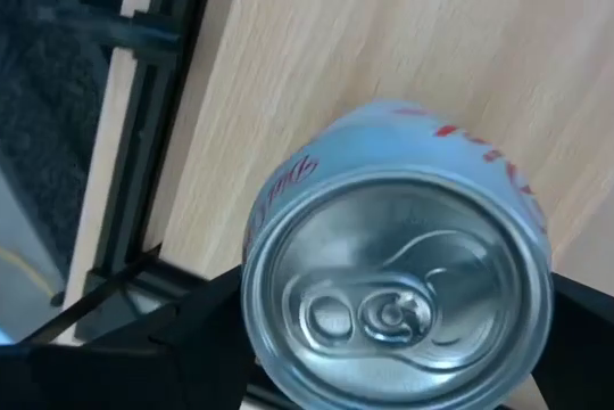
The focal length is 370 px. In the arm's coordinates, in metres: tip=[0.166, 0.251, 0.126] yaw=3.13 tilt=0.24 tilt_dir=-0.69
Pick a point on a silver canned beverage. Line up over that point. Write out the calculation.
Silver canned beverage: pixel (398, 284)
Spot straight below the gripper: (384, 274)
Error right in the image ~ 0.006 m
Error up in the image ~ 0.013 m (as if seen from straight overhead; perspective puts the point's pixel below the landing spot)
Image right, in the arm's axes = (cos(yaw), sin(yaw)) = (cos(3.13), sin(3.13)) = (-1.000, 0.012)
Image up, in the arm's axes = (-sin(yaw), cos(yaw)) = (-0.012, -1.000)
Move = error right * image right + error up * image up = 0.006 * (-1.000, 0.012) + 0.013 * (-0.012, -1.000) = (-0.006, -0.013) m
Goal = tip + move = (0.166, 0.251) + (-0.006, -0.013) = (0.160, 0.238) m
Distance to move = sqrt((-0.006)**2 + (-0.013)**2) = 0.014 m
Lined up already (within 0.02 m)? 0.014 < 0.02, so yes
